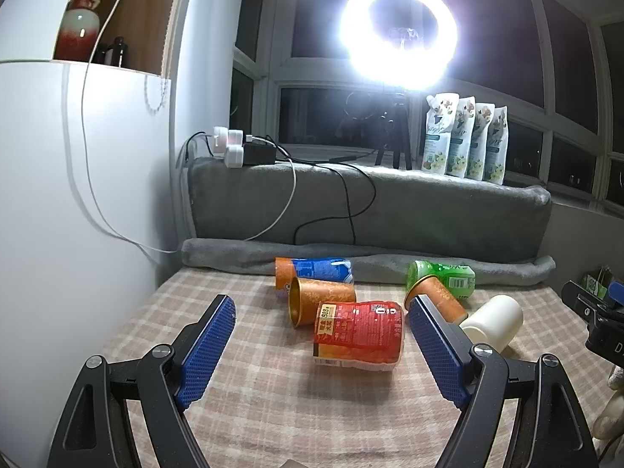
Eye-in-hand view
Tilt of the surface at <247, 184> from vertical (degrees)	1
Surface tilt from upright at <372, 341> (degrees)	35
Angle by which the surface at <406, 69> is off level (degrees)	88
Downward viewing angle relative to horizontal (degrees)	21
